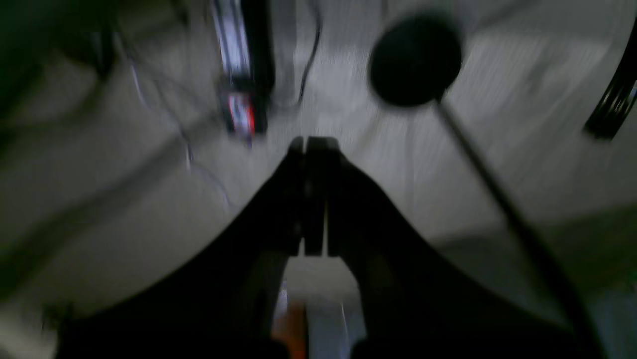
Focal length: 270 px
the spot at (x=493, y=83) depth (inches):
10.2
the spot at (x=503, y=64) z distance from camera (inches):
9.8
distance camera to the spot at (x=491, y=60) (inches):
9.7
